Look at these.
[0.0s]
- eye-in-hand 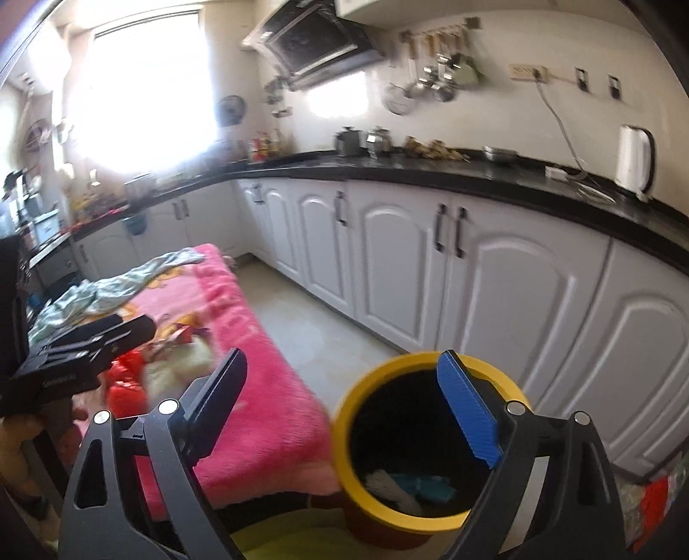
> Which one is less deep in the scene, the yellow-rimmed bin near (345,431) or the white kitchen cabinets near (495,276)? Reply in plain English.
The yellow-rimmed bin is nearer the lens.
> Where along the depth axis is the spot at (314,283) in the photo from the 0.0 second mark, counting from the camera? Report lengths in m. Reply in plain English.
Maybe 1.316 m.
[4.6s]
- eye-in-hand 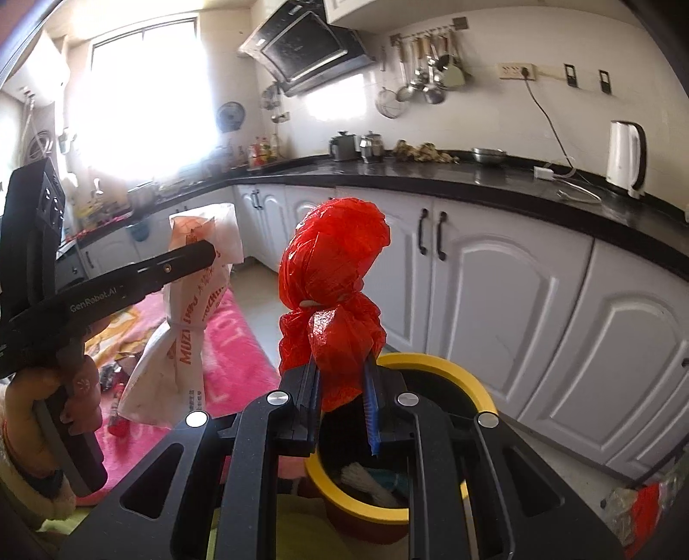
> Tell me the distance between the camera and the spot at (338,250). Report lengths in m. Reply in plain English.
Close to 0.123 m.
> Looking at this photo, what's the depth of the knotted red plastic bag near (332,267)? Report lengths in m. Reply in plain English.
Around 0.121 m.
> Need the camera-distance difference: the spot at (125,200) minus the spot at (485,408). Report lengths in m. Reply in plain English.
It's 1.252 m deeper.
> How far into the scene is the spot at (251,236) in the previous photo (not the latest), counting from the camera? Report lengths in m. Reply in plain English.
Close to 1.802 m.
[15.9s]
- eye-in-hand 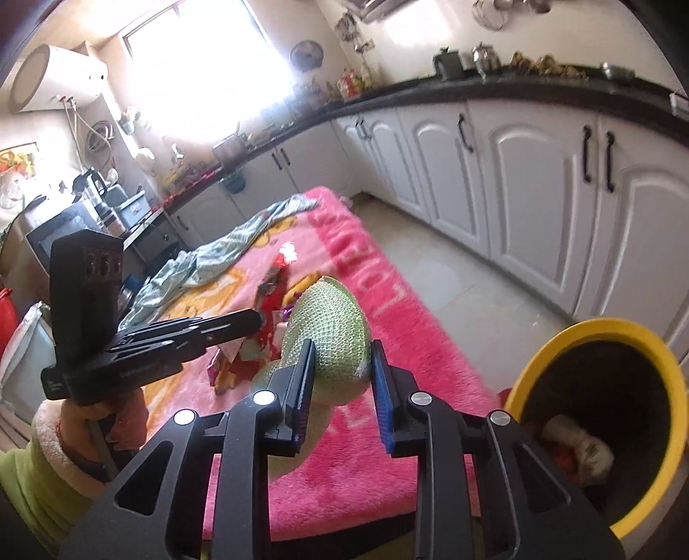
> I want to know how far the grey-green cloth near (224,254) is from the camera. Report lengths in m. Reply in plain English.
Somewhere near 0.647 m.
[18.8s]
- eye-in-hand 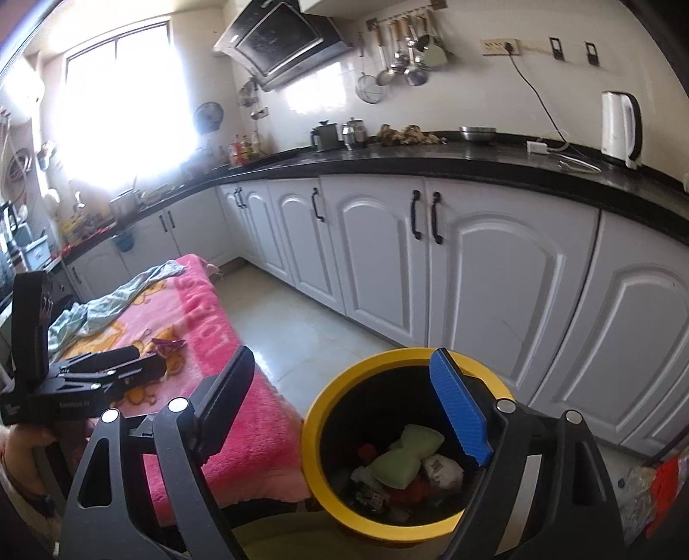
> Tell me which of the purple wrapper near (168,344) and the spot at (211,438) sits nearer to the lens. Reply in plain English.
The spot at (211,438) is nearer the lens.
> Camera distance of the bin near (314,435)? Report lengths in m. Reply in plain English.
Close to 0.284 m.
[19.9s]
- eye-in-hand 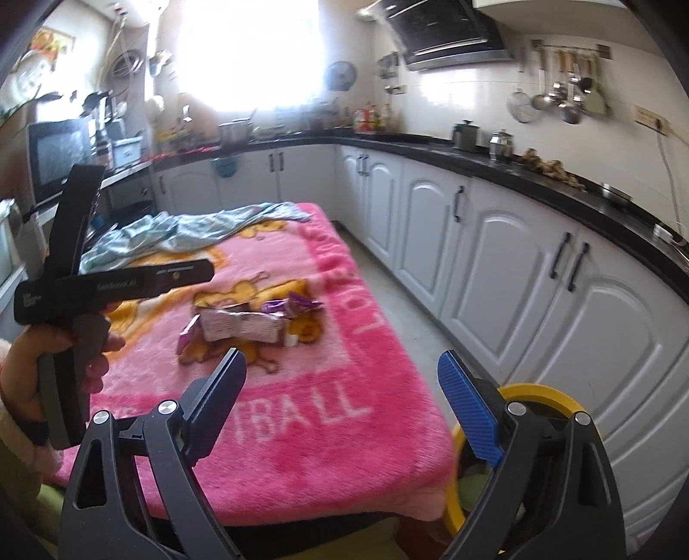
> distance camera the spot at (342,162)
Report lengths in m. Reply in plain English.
Depth: 1.626 m.
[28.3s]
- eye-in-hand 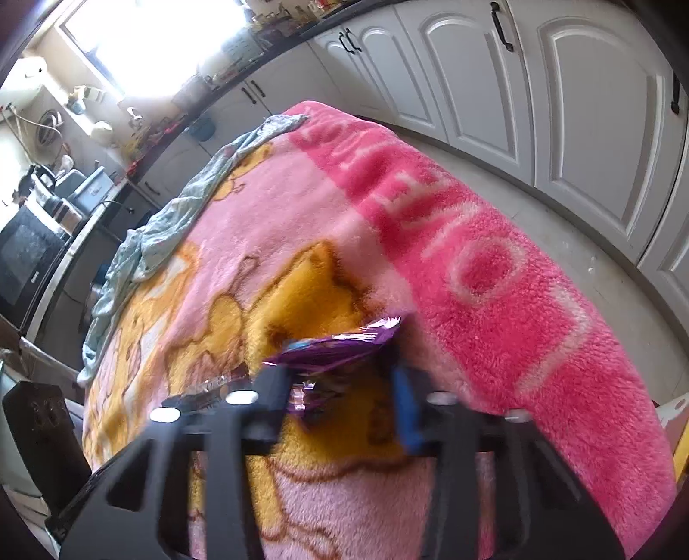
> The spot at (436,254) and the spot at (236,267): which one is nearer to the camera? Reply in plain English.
The spot at (436,254).
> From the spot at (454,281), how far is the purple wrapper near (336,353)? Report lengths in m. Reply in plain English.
Approximately 0.066 m.
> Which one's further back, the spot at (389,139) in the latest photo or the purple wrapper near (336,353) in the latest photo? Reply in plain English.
Probably the spot at (389,139) in the latest photo.
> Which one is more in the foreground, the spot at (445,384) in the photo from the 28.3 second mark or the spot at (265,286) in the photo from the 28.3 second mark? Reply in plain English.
The nearer one is the spot at (445,384) in the photo from the 28.3 second mark.
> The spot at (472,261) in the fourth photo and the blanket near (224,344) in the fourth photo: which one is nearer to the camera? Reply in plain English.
Should be the blanket near (224,344) in the fourth photo.
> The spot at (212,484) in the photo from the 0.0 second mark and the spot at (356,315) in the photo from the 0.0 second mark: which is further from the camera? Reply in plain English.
My answer is the spot at (356,315) in the photo from the 0.0 second mark.
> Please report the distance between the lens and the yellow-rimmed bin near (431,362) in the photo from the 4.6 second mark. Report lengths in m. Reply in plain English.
The yellow-rimmed bin near (431,362) in the photo from the 4.6 second mark sits about 0.393 m away.
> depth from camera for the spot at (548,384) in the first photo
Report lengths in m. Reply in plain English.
Its depth is about 0.498 m.
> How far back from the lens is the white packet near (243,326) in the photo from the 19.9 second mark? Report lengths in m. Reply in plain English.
Estimated at 0.314 m.
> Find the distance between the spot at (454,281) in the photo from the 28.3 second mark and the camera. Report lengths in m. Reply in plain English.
Roughly 0.121 m from the viewpoint.
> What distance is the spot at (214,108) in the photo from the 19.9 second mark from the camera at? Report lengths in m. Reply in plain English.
I'd estimate 1.573 m.
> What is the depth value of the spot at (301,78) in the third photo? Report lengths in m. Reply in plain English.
Estimated at 1.703 m.
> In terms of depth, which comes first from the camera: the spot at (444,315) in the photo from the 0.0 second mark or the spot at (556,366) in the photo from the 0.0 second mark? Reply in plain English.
It looks like the spot at (556,366) in the photo from the 0.0 second mark is nearer.
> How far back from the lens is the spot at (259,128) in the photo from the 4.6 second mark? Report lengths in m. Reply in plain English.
That's 2.107 m.
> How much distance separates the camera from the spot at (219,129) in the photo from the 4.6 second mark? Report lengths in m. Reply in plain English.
Maybe 1.909 m.
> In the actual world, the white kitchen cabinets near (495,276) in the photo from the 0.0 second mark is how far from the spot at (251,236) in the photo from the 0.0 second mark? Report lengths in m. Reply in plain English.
About 1.644 m, straight-line.
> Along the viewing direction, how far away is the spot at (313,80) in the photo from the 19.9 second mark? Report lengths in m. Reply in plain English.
1.759 m, roughly.
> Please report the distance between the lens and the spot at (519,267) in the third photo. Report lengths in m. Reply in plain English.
About 0.743 m from the camera.
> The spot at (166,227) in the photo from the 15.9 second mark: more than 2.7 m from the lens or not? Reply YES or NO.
NO
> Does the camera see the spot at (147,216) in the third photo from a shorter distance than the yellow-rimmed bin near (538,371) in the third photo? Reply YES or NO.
NO
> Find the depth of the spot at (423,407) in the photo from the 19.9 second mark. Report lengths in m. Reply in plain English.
About 0.245 m.
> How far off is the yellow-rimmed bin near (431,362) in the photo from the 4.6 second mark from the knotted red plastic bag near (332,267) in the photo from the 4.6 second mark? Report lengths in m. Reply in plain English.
My estimate is 0.337 m.
